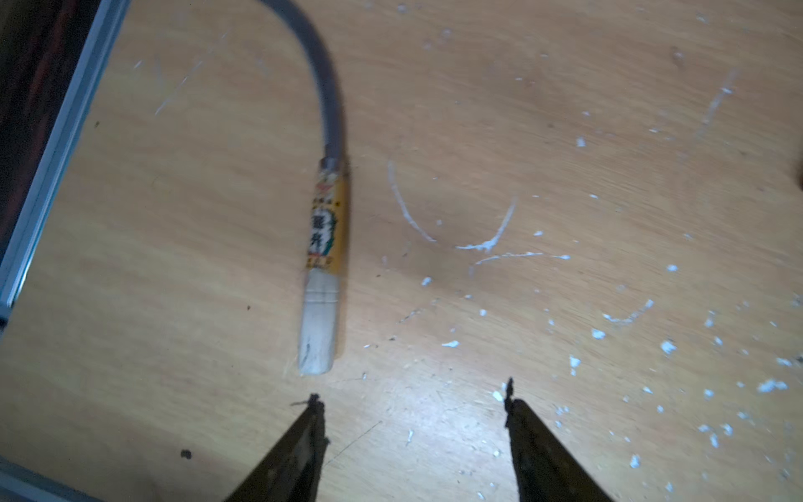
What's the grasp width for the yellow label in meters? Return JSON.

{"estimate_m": 0.024}

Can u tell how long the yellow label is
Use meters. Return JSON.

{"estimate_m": 0.064}

